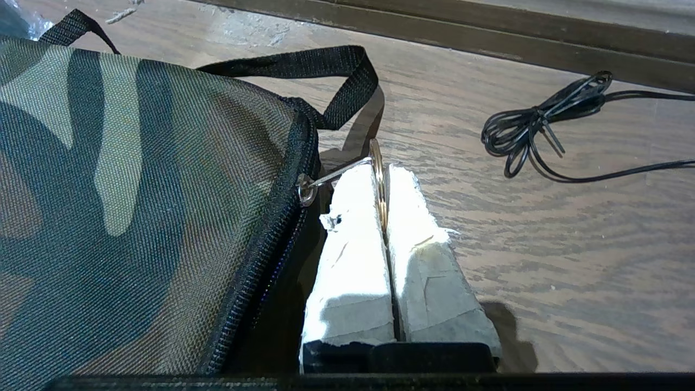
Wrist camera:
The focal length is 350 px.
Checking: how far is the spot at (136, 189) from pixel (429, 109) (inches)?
10
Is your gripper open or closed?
It is nearly closed, with its fingers pinching a metal ring.
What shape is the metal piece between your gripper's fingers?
A round ring
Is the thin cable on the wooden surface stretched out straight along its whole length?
No, part of it is bundled into loops.
